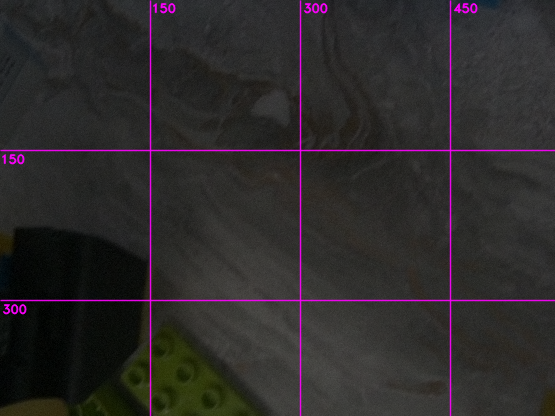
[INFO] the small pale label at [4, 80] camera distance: 0.170 metres
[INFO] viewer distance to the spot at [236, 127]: 0.263 metres
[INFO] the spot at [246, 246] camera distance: 0.244 metres
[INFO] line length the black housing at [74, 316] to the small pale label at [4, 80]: 0.080 metres
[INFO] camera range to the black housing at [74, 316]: 0.170 metres
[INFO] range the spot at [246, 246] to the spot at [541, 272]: 0.130 metres
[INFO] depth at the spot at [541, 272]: 0.209 metres
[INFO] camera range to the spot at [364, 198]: 0.236 metres
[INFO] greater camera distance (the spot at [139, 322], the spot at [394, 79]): the spot at [394, 79]
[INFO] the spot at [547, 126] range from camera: 0.225 metres
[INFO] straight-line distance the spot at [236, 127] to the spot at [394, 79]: 0.082 metres
